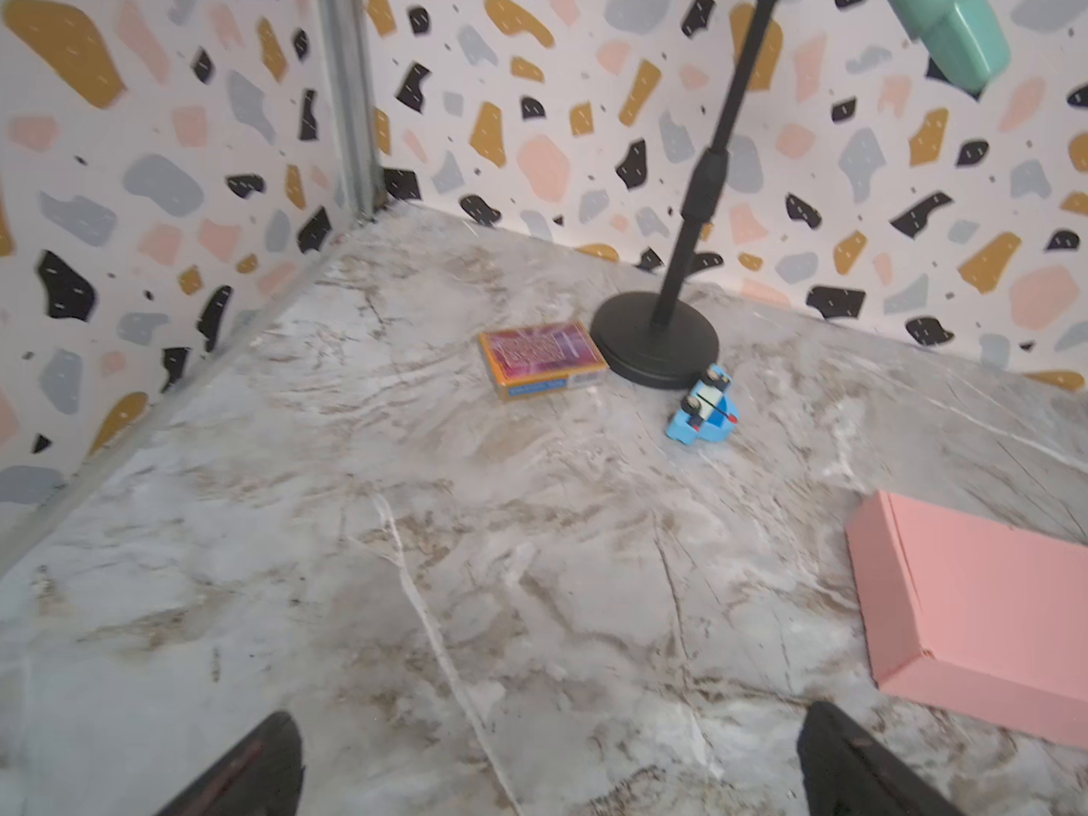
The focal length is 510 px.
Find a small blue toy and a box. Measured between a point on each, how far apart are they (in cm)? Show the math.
Small blue toy: pixel (705, 418), depth ≈ 37.5 cm
Box: pixel (1016, 631), depth ≈ 26.8 cm
Difference in the image plane ≈ 17.3 cm
Depth difference = 37.5 - 26.8 = 10.7 cm
Distance = sqrt(difference in the image plane^2 + depth difference^2) = sqrt(17.3^2 + 10.7^2) = 20.3 cm
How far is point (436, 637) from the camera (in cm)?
27.0
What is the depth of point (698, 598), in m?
0.303
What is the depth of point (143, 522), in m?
0.289
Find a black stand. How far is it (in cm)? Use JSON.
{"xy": [656, 337], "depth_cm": 42.6}
